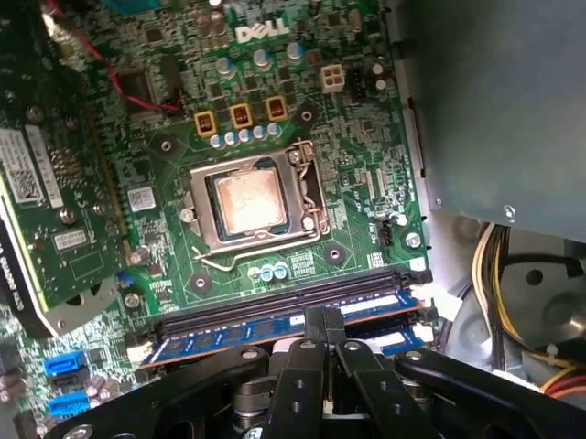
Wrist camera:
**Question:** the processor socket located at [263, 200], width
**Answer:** 0.070 m, roughly.

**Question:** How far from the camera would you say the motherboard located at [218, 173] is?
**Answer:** About 0.188 m.

